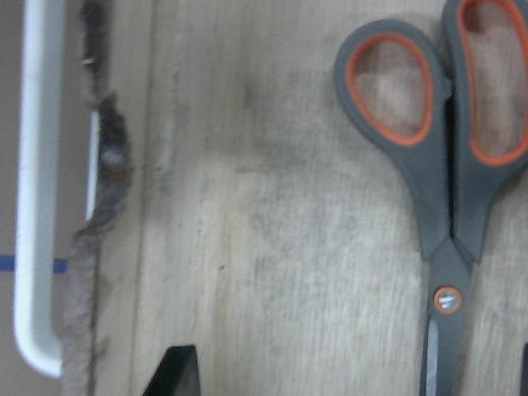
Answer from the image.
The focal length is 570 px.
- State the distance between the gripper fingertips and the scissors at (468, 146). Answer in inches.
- The fingertips are 3.6 in from the scissors at (468, 146).
